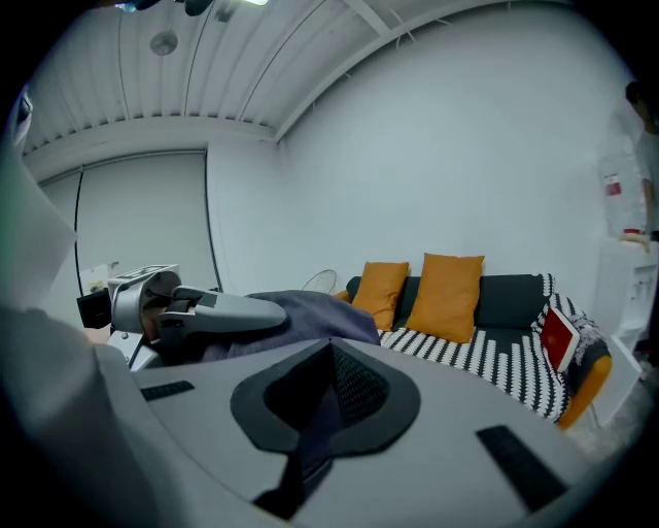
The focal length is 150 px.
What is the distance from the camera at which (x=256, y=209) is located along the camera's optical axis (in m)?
1.822

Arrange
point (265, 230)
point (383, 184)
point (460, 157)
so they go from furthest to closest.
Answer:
point (265, 230) > point (383, 184) > point (460, 157)

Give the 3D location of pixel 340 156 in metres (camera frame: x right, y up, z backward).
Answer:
(0.091, 1.072, -1.402)

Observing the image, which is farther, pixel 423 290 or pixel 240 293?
pixel 240 293

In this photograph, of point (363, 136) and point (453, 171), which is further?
point (363, 136)

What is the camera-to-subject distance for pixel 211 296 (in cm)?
11.5

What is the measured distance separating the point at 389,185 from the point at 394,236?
424 millimetres

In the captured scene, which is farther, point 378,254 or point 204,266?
point 204,266

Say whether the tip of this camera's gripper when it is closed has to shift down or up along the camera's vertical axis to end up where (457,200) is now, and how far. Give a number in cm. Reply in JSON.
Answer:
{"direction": "up", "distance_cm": 46.3}

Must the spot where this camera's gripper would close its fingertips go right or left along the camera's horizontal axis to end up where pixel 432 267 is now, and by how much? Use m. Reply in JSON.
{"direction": "right", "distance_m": 0.674}

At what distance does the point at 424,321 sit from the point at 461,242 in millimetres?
580

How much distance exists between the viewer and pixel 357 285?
145.2cm

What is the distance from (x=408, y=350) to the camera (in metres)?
0.732

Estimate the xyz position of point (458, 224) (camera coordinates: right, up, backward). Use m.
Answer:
(0.856, 0.252, -0.860)

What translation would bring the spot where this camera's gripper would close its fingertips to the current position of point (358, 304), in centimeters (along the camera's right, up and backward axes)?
(22.2, -28.3, -107.8)

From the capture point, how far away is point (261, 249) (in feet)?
6.063

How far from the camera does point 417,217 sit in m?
1.052

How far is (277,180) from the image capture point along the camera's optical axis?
6.589 feet

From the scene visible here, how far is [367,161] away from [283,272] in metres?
1.634

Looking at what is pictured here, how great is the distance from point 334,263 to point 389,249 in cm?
64.8

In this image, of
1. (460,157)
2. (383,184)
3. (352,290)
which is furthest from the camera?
(352,290)

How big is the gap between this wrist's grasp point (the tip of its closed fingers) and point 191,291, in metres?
0.121

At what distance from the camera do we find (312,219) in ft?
5.951

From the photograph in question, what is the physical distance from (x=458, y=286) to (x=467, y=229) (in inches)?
15.71

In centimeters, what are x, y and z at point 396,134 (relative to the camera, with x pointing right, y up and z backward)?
(53.4, 103.6, -100.3)

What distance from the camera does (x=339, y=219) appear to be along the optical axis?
5.074 feet

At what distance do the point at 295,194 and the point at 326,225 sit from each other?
73.8 centimetres
